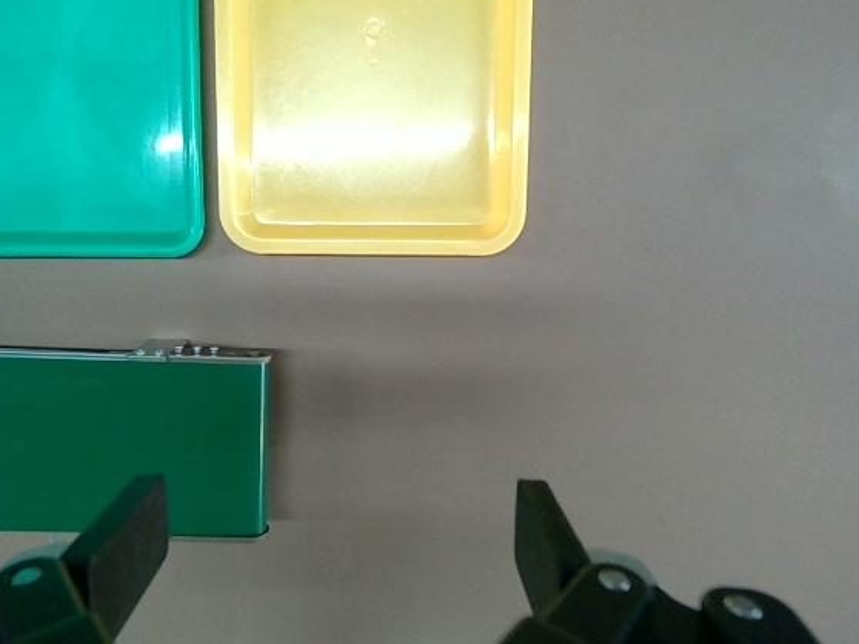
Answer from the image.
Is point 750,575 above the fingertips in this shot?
No.
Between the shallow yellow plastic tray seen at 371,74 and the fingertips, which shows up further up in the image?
The shallow yellow plastic tray seen at 371,74 is further up in the image.
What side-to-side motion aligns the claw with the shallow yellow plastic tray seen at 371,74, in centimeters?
Something like 0.2 centimetres to the right.
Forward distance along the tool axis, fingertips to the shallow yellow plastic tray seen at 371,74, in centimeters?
38.5 centimetres from the fingertips.
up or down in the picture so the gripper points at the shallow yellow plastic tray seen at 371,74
Go up to aim at the shallow yellow plastic tray seen at 371,74.
